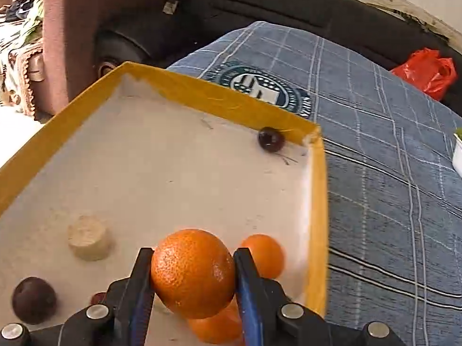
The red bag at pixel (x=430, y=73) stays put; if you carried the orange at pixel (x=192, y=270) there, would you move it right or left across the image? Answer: Right
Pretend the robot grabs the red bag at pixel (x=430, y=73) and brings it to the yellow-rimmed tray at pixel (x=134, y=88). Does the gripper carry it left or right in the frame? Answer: Left
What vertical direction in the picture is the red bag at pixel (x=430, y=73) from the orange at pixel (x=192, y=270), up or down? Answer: Up
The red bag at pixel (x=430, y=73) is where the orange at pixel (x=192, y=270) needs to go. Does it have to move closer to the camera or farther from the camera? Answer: Farther
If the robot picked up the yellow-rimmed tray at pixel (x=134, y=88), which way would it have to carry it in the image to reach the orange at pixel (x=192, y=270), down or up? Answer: Down
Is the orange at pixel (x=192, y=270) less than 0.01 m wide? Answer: No
